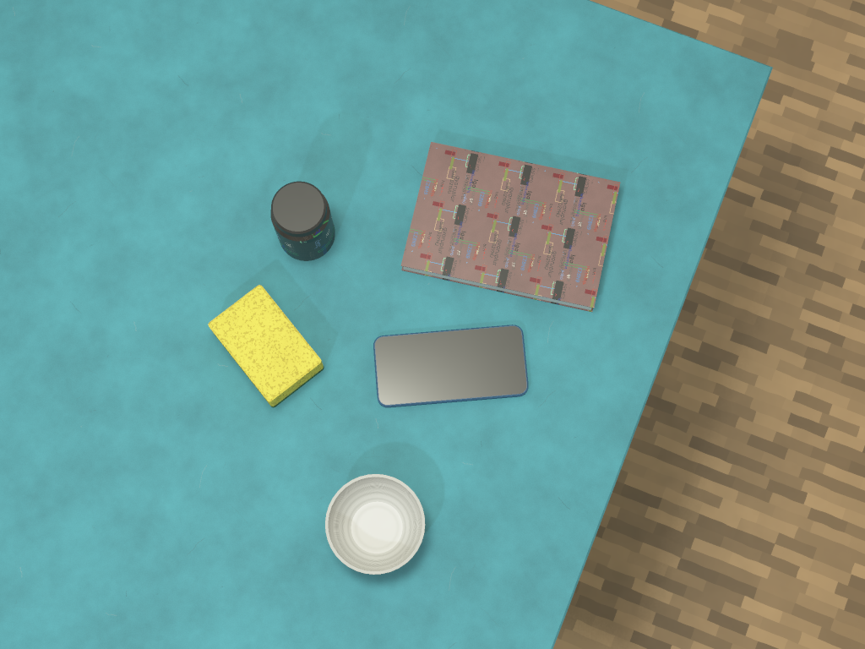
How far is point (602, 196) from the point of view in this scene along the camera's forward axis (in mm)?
1589

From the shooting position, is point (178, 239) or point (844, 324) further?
point (844, 324)

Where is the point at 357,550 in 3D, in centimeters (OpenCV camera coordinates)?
(-7.7, 23.2, 151.6)

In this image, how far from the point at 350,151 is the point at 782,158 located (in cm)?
109.0

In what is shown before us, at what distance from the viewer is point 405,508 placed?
1.521 meters

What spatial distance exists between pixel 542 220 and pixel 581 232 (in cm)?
4.3

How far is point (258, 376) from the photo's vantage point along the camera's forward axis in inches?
60.19

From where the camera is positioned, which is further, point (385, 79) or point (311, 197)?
point (385, 79)

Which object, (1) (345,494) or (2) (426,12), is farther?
(2) (426,12)

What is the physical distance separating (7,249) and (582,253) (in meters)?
0.622

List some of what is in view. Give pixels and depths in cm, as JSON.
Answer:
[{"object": "phone", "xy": [450, 366], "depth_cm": 155.9}, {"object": "sponge", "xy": [266, 346], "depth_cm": 153.6}]

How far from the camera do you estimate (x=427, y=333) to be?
5.144ft

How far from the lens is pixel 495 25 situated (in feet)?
5.438

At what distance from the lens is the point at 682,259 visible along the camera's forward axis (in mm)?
1592

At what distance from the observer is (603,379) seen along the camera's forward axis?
156.3 centimetres

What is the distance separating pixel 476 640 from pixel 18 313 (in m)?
0.598

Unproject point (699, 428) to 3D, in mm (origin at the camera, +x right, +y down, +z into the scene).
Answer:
(428, 167, 2370)

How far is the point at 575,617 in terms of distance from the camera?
2303mm
